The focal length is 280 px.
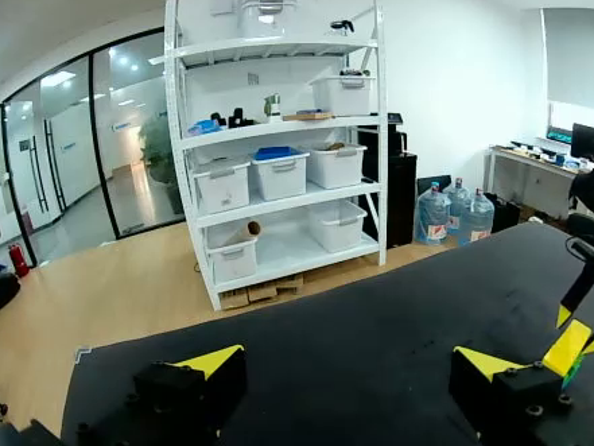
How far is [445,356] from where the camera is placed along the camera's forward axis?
0.30m

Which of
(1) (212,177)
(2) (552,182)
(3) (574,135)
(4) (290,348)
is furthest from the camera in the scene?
(2) (552,182)

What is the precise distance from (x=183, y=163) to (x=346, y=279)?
1.15 metres

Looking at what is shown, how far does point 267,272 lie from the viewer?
62.23 inches

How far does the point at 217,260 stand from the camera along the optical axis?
1.51 metres

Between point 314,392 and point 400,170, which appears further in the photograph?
point 400,170

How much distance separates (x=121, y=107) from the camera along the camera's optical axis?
7.531 feet

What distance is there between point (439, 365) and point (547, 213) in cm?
306.3

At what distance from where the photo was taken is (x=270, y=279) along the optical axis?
158.6 centimetres

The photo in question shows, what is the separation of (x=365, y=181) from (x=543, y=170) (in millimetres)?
2129

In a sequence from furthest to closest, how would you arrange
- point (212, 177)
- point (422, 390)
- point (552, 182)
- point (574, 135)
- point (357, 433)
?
point (552, 182)
point (574, 135)
point (212, 177)
point (422, 390)
point (357, 433)

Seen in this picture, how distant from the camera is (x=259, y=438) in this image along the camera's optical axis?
232mm

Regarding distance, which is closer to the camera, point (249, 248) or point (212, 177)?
point (212, 177)

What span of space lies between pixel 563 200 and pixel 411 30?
7.154 feet

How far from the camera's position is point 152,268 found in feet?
6.92

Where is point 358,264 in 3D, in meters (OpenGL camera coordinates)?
(0.413, -0.279, -1.854)

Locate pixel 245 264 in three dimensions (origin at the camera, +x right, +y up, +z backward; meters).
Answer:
(-0.289, -0.227, -1.556)

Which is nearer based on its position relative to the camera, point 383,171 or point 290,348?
point 290,348

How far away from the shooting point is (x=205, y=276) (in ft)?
4.93

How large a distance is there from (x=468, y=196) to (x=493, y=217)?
29.5cm

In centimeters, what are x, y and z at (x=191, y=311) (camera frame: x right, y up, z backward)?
(-65.2, -51.5, -157.8)

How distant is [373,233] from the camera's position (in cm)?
188.9

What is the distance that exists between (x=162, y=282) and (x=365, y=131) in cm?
180.8
